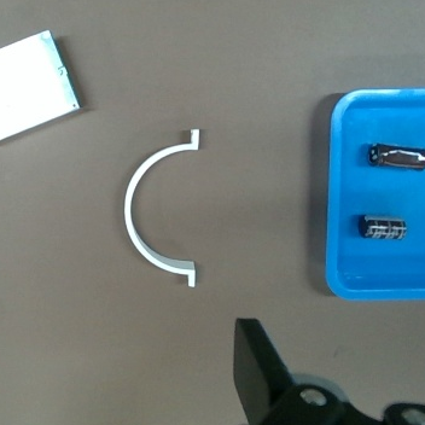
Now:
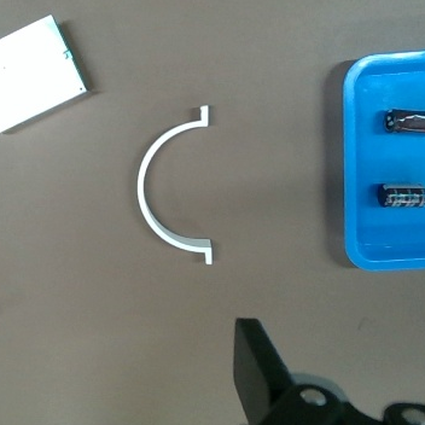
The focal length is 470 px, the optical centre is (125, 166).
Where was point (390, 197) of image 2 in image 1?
[371, 228]
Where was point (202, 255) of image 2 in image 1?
[185, 277]
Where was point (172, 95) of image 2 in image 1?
[163, 117]
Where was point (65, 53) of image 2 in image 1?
[60, 69]
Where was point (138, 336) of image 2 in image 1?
[116, 355]
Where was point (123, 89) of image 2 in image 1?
[116, 108]
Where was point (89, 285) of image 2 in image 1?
[70, 302]
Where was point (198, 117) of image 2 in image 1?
[188, 140]
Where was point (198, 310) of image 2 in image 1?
[178, 332]
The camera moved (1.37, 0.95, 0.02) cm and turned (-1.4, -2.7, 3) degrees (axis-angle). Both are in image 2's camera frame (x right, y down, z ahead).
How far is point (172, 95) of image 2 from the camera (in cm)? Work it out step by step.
Match in image 1: (163, 117)
Lens distortion: small
With the camera's turn undone = (163, 117) rotated by (1.4, 2.7, -3) degrees = (183, 103)
Disparity in x = 183 - 172 = 11 px
Pixels from centre = 183 - 125 = 58 px
Depth = (focal length · move right - pixels from centre · move ahead) / disparity = (470 · 1.37 - 58 · 0.02) / 11 = (643.9 - 1.16) / 11 = 642.74 / 11 = 58.4 cm
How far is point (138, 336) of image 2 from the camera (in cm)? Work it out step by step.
Match in image 1: (116, 355)
Lens distortion: small
With the camera's turn undone = (116, 355) rotated by (1.4, 2.7, -3) degrees = (148, 342)
Disparity in x = 148 - 138 = 10 px
Pixels from centre = 148 - 125 = 23 px
Depth = (focal length · move right - pixels from centre · move ahead) / disparity = (470 · 1.37 - 23 · 0.02) / 10 = (643.9 - 0.46) / 10 = 643.44 / 10 = 64.3 cm
